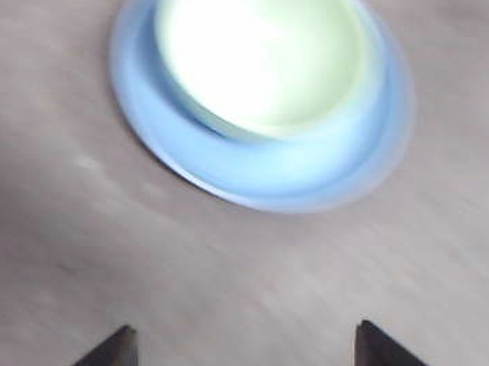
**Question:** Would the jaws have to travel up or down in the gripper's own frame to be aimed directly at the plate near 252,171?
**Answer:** down

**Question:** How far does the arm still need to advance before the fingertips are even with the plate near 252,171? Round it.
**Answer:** approximately 0.29 m

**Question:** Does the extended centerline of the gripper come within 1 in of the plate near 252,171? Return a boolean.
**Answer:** false

